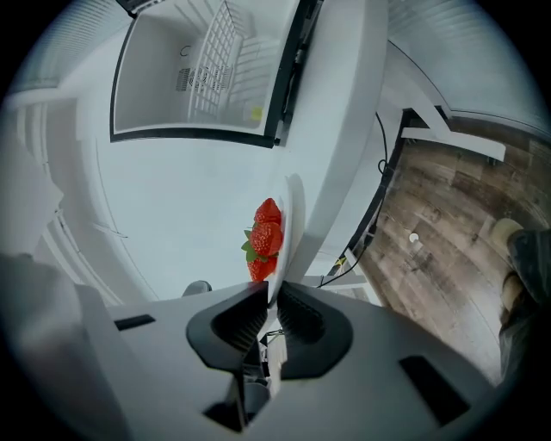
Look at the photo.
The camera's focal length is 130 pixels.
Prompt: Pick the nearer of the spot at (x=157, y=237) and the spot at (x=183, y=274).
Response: the spot at (x=157, y=237)

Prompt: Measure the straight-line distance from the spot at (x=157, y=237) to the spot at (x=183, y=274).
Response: 47.7 centimeters

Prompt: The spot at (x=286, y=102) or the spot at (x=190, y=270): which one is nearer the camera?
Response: the spot at (x=286, y=102)

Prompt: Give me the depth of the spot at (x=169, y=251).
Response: 90.1 centimeters

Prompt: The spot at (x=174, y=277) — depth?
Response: 112.2 centimeters

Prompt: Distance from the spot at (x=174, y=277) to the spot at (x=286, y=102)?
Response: 168.3 centimeters

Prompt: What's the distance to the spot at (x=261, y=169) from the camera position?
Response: 61.5 centimeters

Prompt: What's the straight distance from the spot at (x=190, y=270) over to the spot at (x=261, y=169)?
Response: 109.5 centimeters

